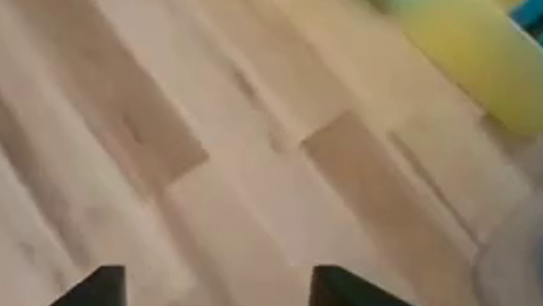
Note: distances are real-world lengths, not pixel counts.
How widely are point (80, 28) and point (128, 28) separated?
0.026 m

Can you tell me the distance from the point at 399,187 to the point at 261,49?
0.105m

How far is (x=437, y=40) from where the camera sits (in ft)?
1.275

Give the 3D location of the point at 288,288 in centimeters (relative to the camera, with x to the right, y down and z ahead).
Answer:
(0.7, 6.6, 33.7)

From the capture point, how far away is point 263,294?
333mm

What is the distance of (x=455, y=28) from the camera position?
37.0 centimetres

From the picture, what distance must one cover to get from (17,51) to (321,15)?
172 millimetres

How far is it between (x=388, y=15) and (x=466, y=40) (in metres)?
0.052

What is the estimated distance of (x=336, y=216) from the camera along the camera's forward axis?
0.357m

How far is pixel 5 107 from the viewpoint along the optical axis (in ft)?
1.109

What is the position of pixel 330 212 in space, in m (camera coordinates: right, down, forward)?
(0.028, 0.031, 0.357)

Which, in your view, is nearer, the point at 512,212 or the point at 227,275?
the point at 227,275

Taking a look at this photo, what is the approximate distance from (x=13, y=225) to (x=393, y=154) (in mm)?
201

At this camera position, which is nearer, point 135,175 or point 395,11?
point 135,175

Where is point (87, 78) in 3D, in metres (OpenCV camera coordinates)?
(-0.099, -0.040, 0.354)

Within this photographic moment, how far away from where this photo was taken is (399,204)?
0.367m

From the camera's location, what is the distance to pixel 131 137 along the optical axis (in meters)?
0.348

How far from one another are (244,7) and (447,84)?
121mm

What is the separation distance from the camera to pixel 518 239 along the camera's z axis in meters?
0.373

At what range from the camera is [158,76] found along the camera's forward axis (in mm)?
364
